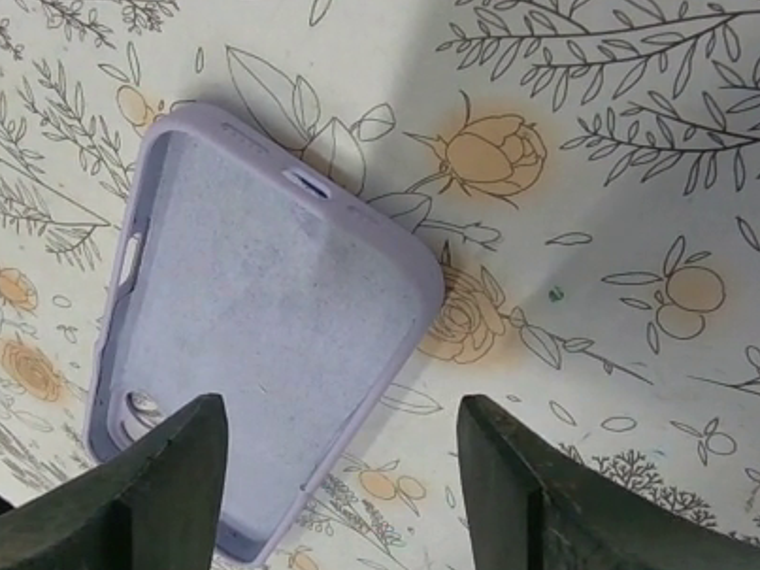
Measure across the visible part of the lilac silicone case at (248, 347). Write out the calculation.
Actual size: about 7.7 cm
Edge pixels: (115, 259), (359, 421)
Size in pixels = sqrt((359 - 115)^2 + (421 - 259)^2) = 293 px
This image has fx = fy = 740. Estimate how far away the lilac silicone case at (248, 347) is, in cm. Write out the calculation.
Distance from the camera = focal length * actual size / size in pixels = 740 * 7.7 / 293 = 19.4 cm
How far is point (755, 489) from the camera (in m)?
0.152
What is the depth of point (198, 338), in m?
0.206
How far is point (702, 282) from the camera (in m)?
0.134
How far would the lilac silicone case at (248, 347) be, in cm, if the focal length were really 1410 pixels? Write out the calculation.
Distance from the camera = focal length * actual size / size in pixels = 1410 * 7.7 / 293 = 37.1 cm
